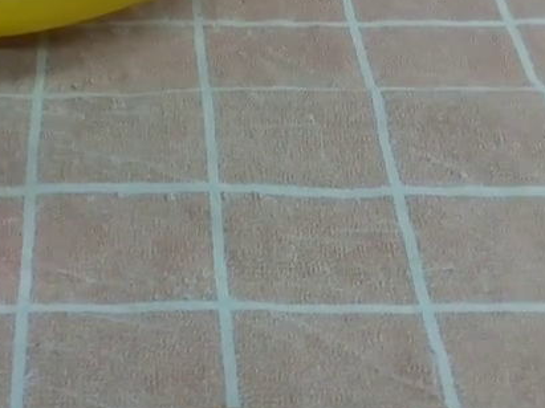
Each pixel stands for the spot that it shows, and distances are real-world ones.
The distance separating pixel (182,21) and pixel (251,51) is roughly 25 mm.
Pixel (223,153) appears at a camera distance of 330 mm.
Between pixel (25,269) and pixel (251,51), the nearer to the camera turns out to be pixel (25,269).
